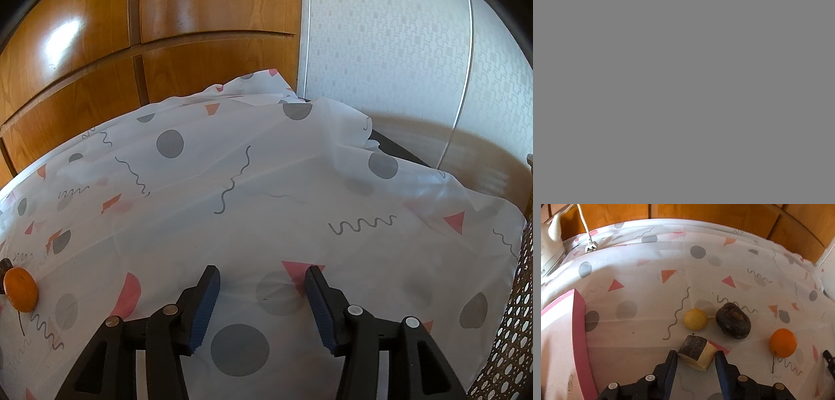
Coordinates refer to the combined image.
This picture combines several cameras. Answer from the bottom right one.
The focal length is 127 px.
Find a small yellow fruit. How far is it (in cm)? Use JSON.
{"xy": [695, 319], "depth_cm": 13.5}
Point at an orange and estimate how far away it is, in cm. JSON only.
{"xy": [782, 343], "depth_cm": 13.0}
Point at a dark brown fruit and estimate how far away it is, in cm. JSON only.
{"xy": [733, 321], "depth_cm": 13.4}
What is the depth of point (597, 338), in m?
0.11
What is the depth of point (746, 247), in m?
0.23
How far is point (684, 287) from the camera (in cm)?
17.7
